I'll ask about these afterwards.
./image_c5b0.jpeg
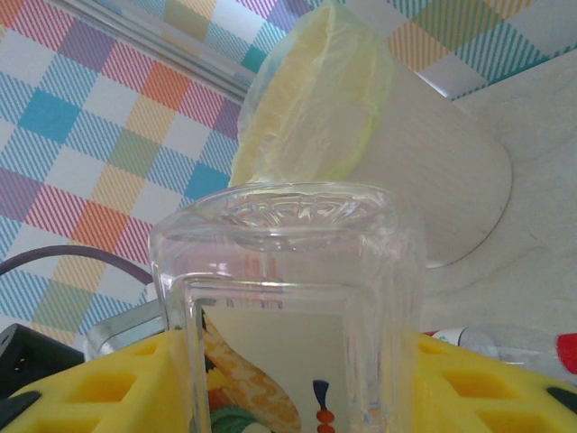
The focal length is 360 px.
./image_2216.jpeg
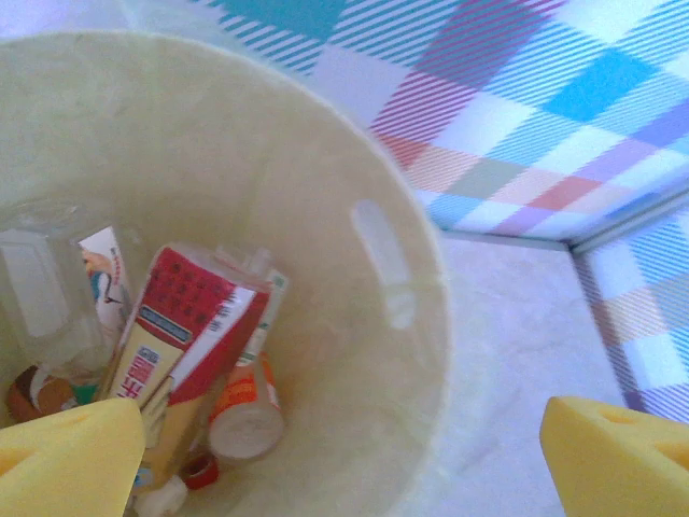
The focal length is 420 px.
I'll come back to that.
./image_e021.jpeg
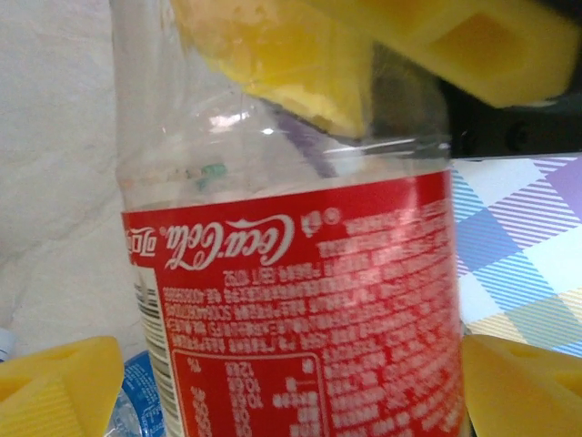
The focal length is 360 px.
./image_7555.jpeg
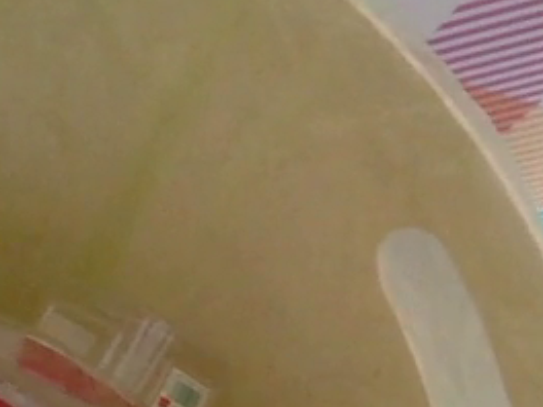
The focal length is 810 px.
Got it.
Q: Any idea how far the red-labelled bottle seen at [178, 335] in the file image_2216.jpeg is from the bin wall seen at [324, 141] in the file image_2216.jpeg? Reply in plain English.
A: Roughly 14.4 centimeters.
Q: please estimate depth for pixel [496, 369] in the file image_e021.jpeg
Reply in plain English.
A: 7.7 centimeters or so.
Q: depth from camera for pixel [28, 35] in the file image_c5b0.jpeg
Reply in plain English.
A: The camera is 71.2 centimeters from pixel [28, 35] in the file image_c5b0.jpeg.
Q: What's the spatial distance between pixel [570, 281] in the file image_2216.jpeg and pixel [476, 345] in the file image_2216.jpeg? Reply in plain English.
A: It comes to 30.0 centimeters.
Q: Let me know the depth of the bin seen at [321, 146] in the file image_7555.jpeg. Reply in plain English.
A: That's 21.8 centimeters.
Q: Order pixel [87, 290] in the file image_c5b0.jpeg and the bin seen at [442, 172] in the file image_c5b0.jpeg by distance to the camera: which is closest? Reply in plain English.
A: The closer one is the bin seen at [442, 172] in the file image_c5b0.jpeg.
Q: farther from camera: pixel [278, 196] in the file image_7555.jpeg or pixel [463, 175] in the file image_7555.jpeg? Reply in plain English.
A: Pixel [278, 196] in the file image_7555.jpeg sits farther back.
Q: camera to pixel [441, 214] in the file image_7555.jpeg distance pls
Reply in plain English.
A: The depth is 20.2 centimeters.
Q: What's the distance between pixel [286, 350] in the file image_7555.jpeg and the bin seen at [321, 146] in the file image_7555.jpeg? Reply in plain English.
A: About 7.0 centimeters apart.
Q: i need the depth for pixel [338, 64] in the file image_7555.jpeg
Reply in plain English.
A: Roughly 20.3 centimeters.
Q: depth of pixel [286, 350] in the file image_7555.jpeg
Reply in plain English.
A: 25.1 centimeters from the camera.
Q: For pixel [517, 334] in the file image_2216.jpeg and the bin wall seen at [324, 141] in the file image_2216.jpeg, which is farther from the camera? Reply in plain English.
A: Pixel [517, 334] in the file image_2216.jpeg is the farther one.
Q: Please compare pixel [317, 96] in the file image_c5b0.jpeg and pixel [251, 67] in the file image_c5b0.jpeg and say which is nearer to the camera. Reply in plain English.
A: I'd say pixel [317, 96] in the file image_c5b0.jpeg.
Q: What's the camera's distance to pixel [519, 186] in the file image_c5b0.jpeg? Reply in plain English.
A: 43.8 centimeters from the camera.
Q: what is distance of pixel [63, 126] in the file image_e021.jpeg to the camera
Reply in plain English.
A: It's 38.4 centimeters away.
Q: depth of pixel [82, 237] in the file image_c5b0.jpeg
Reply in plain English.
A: Roughly 72.8 centimeters.
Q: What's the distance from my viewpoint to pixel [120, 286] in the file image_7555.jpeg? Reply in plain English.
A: Approximately 28.5 centimeters.
